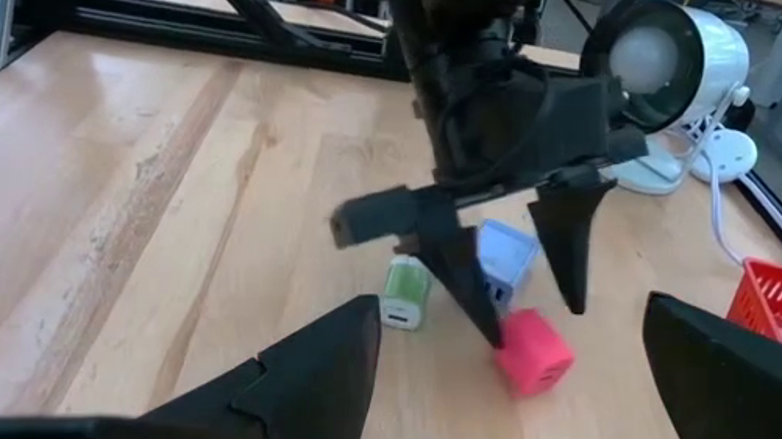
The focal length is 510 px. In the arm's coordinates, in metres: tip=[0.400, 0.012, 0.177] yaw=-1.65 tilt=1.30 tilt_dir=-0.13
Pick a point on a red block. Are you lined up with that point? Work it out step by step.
Red block: at (533, 358)
Going straight down, the gripper lands: below the image
Offset right in the image ≈ 0.054 m
Offset up in the image ≈ 0.105 m
Image right, in the arm's axes = (cos(yaw), sin(yaw)) = (cos(-1.65), sin(-1.65)) = (-0.079, -0.997)
Image up, in the arm's axes = (-sin(yaw), cos(yaw)) = (0.997, -0.079)
Move = offset right · image right + offset up · image up = 0.054 · (-0.079, -0.997) + 0.105 · (0.997, -0.079) = (0.100, -0.062) m
Target = tip + move = (0.400, 0.012) + (0.100, -0.062) = (0.500, -0.050) m
Distance to move = √(0.100² + (-0.062)²) = 0.118 m
Lined up (within 0.02 m)? 0.118 ≥ 0.02, so no
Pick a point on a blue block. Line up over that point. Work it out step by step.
Blue block: at (506, 247)
Going straight down, the gripper lands: below the image
Offset right in the image ≈ 0.045 m
Offset up in the image ≈ 0.195 m
Image right, in the arm's axes = (cos(yaw), sin(yaw)) = (cos(-1.65), sin(-1.65)) = (-0.079, -0.997)
Image up, in the arm's axes = (-sin(yaw), cos(yaw)) = (0.997, -0.079)
Move = offset right · image right + offset up · image up = 0.045 · (-0.079, -0.997) + 0.195 · (0.997, -0.079) = (0.191, -0.060) m
Target = tip + move = (0.400, 0.012) + (0.191, -0.060) = (0.591, -0.048) m
Distance to move = √(0.191² + (-0.060)²) = 0.200 m
Already lined up (within 0.02 m)? 0.200 ≥ 0.02, so no
